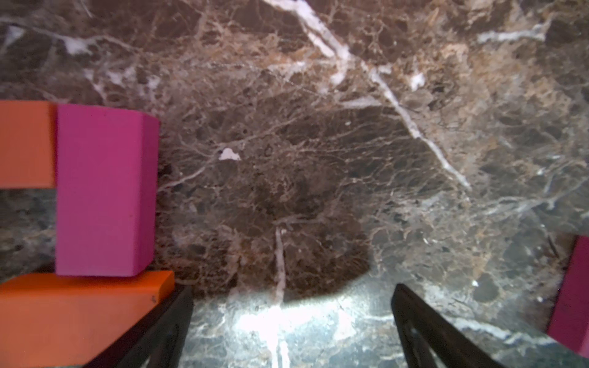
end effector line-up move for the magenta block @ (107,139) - 2.7 inches to the left and 2.6 inches up
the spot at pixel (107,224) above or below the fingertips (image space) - above
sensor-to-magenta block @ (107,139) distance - 3.0 inches
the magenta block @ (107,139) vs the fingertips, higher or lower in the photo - higher
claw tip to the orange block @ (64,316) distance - 3.4 inches
